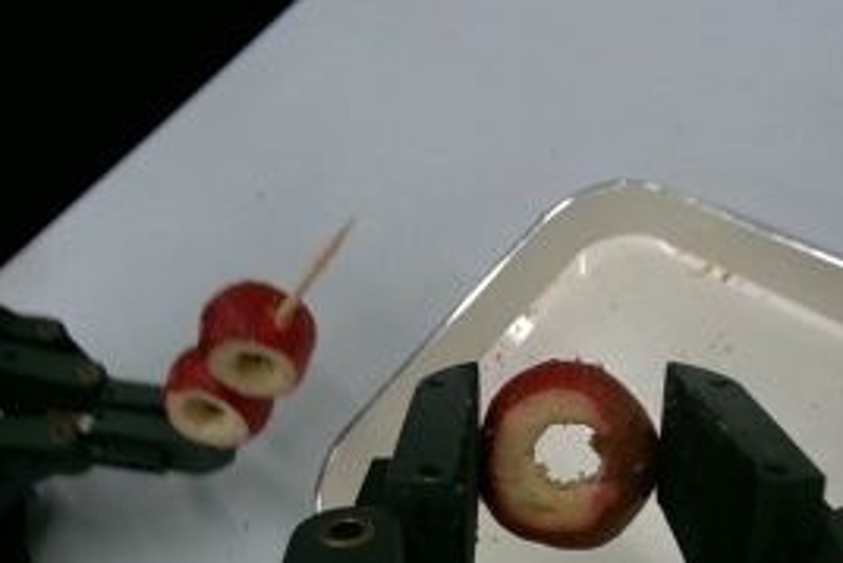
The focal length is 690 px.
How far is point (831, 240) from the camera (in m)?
0.202
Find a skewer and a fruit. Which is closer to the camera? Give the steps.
Skewer: at (294, 300), depth ≈ 17.4 cm
Fruit: at (570, 514), depth ≈ 8.4 cm
Comparison: 8.4 < 17.4
Closer: fruit
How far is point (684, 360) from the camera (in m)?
0.199
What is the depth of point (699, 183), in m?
0.234
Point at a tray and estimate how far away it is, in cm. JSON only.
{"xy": [643, 281], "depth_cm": 22.0}
